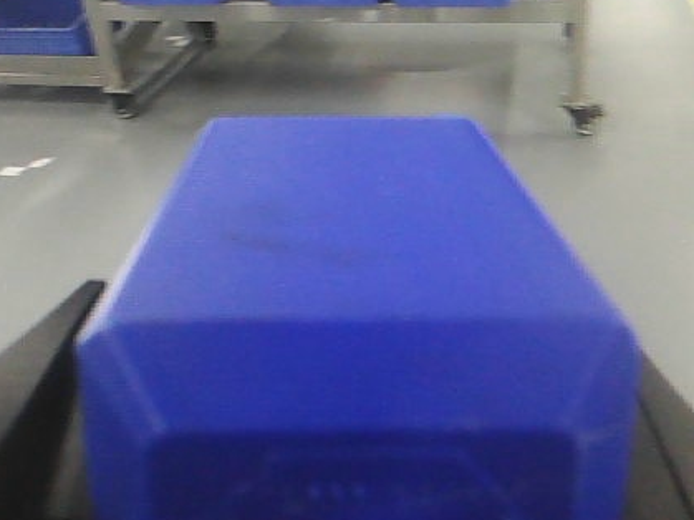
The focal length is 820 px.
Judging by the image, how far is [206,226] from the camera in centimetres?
8.8

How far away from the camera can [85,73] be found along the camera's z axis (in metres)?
2.692

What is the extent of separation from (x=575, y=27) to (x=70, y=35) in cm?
159.0

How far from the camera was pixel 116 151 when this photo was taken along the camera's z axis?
2397mm

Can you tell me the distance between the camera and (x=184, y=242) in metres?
0.085

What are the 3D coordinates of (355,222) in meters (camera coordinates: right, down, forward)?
(0.001, -0.004, 0.090)

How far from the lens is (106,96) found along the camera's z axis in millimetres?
2739

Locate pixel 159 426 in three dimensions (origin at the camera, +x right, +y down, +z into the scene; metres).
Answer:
(-0.015, 0.013, 0.066)

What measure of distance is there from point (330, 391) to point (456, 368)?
0.036 feet

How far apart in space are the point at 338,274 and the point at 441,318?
0.039 feet

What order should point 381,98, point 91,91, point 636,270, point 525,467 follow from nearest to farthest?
point 525,467 < point 636,270 < point 381,98 < point 91,91

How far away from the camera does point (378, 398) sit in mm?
69

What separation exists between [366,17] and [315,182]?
2230 mm

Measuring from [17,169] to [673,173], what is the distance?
1.798 metres

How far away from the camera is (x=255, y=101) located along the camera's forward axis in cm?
260.6

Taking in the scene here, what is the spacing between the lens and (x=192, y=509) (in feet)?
0.230

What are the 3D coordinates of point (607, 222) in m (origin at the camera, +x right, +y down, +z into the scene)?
(0.611, -0.089, 1.945)

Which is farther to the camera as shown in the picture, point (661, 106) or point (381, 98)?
point (381, 98)

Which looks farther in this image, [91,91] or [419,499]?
[91,91]

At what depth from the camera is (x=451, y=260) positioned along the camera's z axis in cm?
8.2

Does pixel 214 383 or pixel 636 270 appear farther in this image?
pixel 636 270

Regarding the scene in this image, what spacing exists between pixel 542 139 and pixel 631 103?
13.68 inches

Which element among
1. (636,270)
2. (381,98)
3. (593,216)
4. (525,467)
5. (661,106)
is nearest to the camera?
(525,467)
